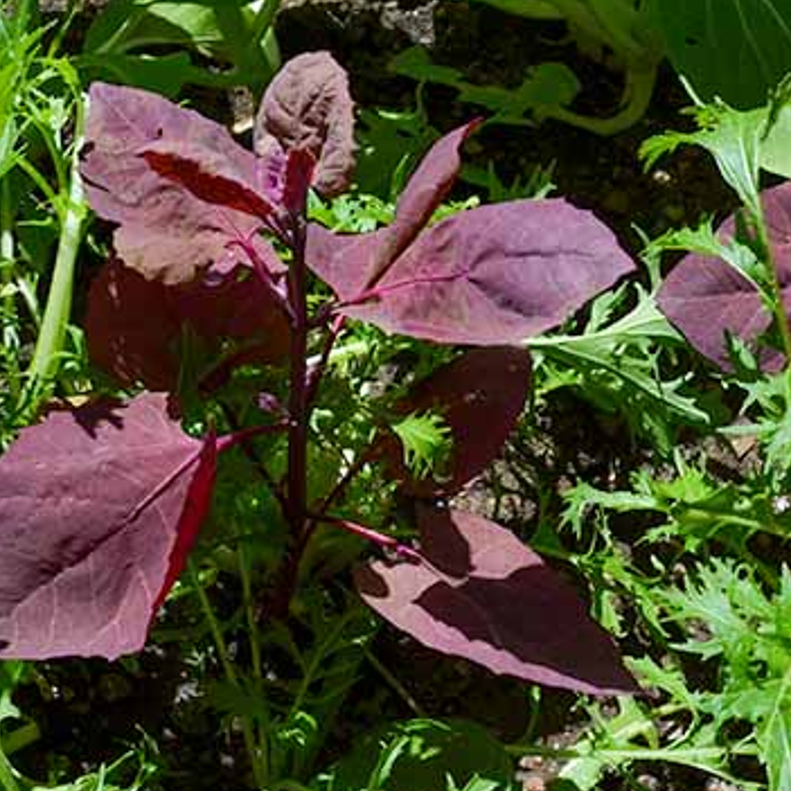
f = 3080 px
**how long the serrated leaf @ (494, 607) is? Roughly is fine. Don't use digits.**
Seven centimetres

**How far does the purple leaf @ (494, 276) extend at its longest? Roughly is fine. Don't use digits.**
Six centimetres

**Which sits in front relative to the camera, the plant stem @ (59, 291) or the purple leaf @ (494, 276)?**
The purple leaf

